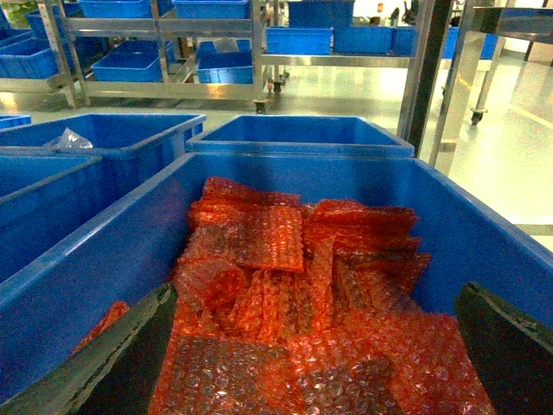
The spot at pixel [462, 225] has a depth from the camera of 350 millimeters.
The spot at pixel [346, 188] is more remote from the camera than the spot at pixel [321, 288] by 204 millimeters.
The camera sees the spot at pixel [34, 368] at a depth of 204 millimeters.
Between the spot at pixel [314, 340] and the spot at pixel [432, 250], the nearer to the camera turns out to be the spot at pixel [314, 340].
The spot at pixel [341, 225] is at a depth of 444 millimeters.
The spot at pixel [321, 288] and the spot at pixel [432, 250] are 165 millimeters apart.
